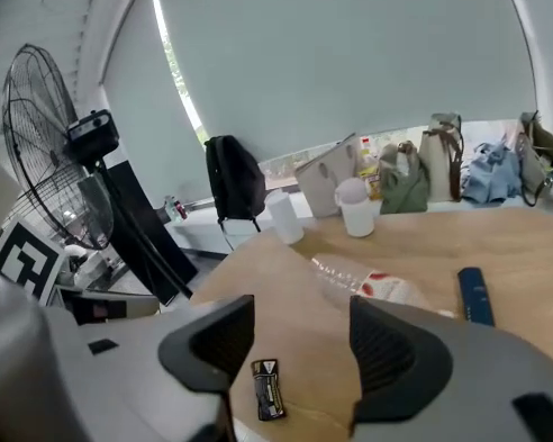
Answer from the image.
Q1. I want to know how far the bottle @ (370, 283) is from the camera. A rough figure will do.
A1. It's about 193 mm away.

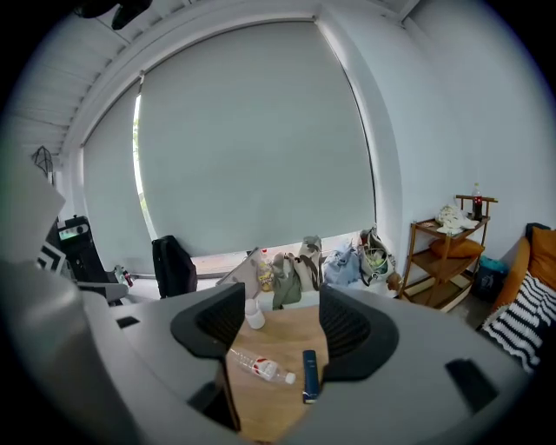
Q2. I want to know how far the spot at (165, 259) is from the camera. A rough figure will do.
A2. It's about 657 mm away.

